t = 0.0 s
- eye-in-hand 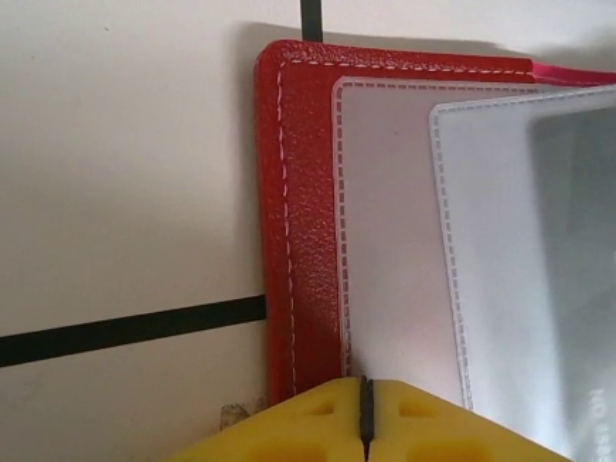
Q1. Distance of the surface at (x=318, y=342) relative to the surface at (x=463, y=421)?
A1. Approximately 1.1 inches.

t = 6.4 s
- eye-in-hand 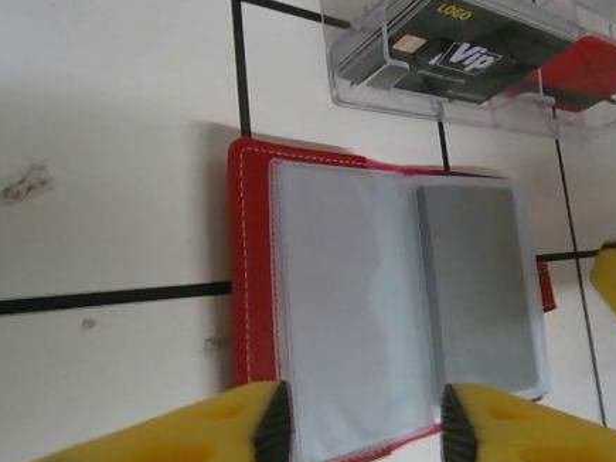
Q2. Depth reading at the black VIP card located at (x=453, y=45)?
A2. Approximately 8.0 inches.

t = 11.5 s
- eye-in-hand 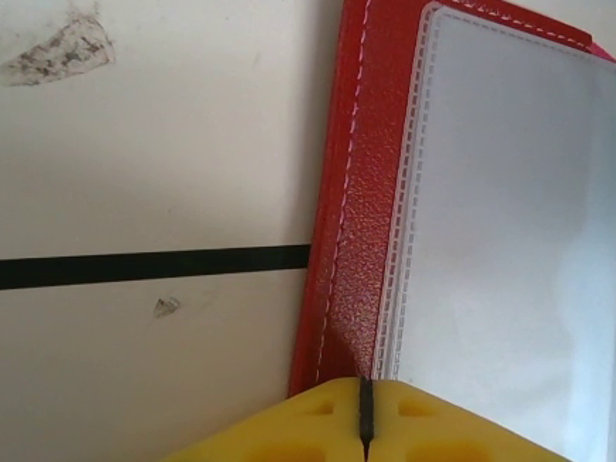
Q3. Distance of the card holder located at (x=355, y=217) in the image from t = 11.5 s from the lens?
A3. Approximately 3.6 inches.

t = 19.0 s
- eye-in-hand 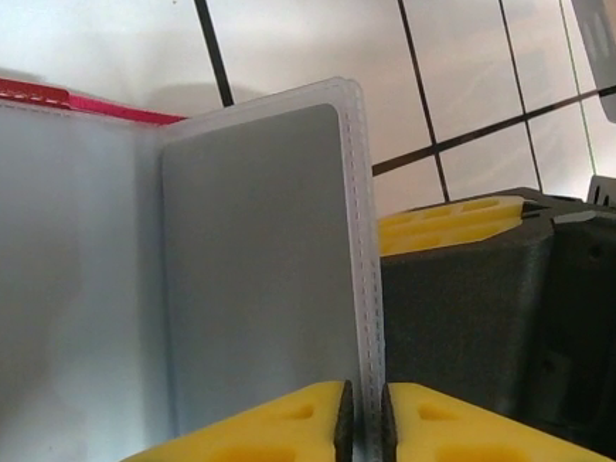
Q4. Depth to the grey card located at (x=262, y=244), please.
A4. Approximately 4.2 inches.

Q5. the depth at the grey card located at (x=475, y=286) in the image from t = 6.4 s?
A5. Approximately 8.7 inches.

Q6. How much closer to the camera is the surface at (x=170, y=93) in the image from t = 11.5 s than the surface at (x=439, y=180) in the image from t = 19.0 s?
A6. 5.6 inches.

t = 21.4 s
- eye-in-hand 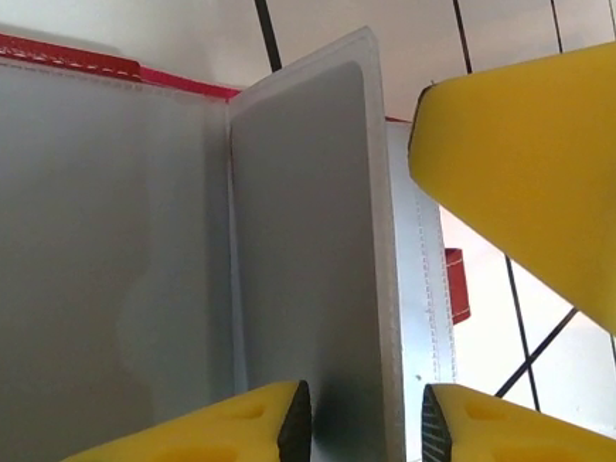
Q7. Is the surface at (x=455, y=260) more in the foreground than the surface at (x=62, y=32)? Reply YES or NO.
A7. NO.

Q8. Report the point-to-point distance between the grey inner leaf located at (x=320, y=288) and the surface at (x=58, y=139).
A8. Approximately 2.1 inches.

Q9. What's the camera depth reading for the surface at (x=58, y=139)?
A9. Approximately 4.0 inches.

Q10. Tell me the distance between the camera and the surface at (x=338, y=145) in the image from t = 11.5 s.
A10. Approximately 3.6 inches.

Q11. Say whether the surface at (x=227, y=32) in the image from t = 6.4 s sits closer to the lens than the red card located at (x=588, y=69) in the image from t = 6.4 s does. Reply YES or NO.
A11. YES.

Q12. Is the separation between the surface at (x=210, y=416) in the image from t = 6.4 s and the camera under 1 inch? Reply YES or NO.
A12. NO.

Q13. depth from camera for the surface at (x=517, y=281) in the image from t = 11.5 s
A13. Approximately 4.2 inches.

